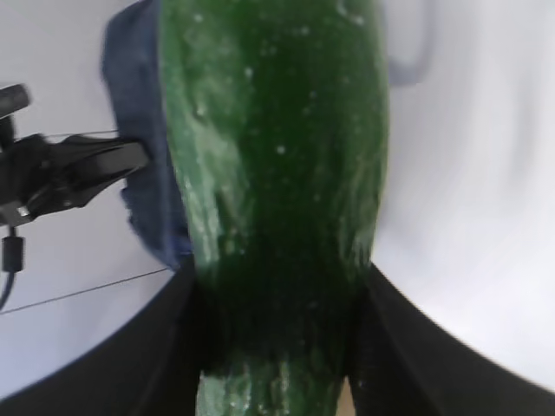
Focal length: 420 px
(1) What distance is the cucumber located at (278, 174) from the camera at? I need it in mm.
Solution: Around 77mm.
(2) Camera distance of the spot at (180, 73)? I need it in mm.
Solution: Around 75mm.
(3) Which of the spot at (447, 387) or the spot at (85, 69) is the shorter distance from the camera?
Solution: The spot at (447, 387).
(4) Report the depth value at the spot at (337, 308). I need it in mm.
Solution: Around 92mm.
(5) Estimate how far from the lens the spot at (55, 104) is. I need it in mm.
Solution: Around 826mm.
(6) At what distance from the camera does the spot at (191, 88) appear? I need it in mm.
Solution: Around 75mm.
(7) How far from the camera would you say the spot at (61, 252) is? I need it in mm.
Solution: Around 988mm.
